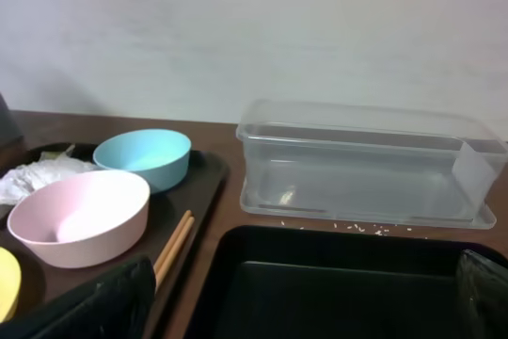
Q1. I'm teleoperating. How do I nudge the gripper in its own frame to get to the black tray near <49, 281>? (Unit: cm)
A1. In the end effector's own frame, reaching the black tray near <49, 281> takes a move of 23.0 cm to the left, 13.9 cm down and 13.6 cm forward.

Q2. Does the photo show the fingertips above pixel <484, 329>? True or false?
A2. True.

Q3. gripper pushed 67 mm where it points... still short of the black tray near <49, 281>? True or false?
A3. True.

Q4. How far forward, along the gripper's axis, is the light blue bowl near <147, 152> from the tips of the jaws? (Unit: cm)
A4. It's 34.6 cm.

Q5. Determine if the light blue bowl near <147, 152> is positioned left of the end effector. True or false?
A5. True.

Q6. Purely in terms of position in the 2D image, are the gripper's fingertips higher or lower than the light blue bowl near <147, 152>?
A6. In the 2D image, the gripper's fingertips appear lower than the light blue bowl near <147, 152>.

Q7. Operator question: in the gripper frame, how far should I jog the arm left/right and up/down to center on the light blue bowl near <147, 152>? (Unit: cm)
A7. Go 22.6 cm to the left and 9.4 cm down.

